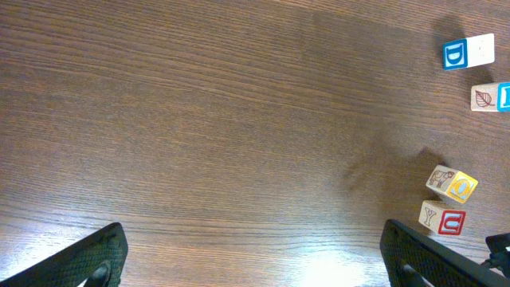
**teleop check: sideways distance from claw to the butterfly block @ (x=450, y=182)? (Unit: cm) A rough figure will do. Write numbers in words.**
twenty-two centimetres to the right

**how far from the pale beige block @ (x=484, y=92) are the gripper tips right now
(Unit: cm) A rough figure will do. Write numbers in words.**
thirty-four centimetres

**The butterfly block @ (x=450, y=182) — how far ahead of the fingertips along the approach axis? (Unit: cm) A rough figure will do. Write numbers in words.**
seventeen centimetres

